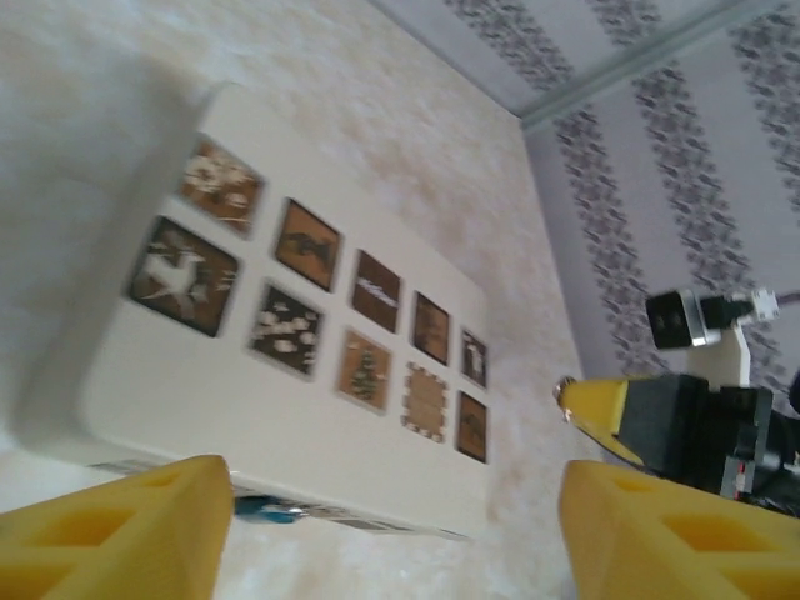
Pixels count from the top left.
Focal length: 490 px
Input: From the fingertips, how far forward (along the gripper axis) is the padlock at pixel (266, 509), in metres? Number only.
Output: 0.11
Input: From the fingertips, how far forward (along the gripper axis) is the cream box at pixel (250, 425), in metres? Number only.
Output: 0.09
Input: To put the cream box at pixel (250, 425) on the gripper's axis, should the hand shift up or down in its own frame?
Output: down
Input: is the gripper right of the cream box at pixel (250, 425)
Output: yes
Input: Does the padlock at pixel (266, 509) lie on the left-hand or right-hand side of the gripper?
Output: left
